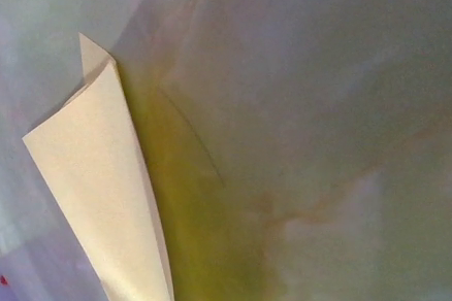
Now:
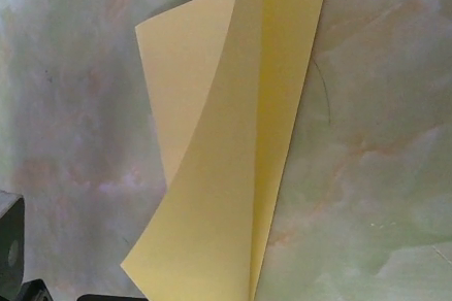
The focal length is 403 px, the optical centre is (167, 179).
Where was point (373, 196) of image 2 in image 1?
[326, 289]
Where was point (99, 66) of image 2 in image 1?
[14, 141]
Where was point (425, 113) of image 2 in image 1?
[343, 148]
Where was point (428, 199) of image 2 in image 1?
[414, 299]
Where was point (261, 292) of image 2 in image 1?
out of view
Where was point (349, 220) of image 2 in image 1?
out of view
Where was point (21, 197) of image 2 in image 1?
moved
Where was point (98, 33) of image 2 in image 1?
out of view
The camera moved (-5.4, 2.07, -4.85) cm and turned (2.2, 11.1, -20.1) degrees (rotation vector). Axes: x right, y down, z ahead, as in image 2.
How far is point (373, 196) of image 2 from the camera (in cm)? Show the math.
In image 1: (326, 289)
Lens distortion: small
Without the rotation = (326, 289) rotated by (-2.2, -11.1, 20.1) degrees = (197, 334)
Shift in x = 197 - 373 = -176 px
Pixels from centre = 197 - 167 = 30 px
Depth = (focal length * move right - pixels from centre * move ahead) / shift = (403 * (-5.4) - 30 * (-4.85)) / (-176) = (-2176.2 - (-145.5)) / (-176) = -2030.7 / (-176) = 11.5 cm
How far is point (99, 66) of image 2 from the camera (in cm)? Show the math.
In image 1: (14, 141)
Lens distortion: small
Without the rotation = (14, 141) rotated by (-2.2, -11.1, 20.1) degrees = (-58, 84)
Shift in x = -58 - 99 = -157 px
Pixels from centre = -58 - 167 = -225 px
Depth = (focal length * move right - pixels from centre * move ahead) / shift = (403 * (-5.4) - (-225) * (-4.85)) / (-157) = (-2176.2 - 1091.25) / (-157) = -3267.45 / (-157) = 20.8 cm
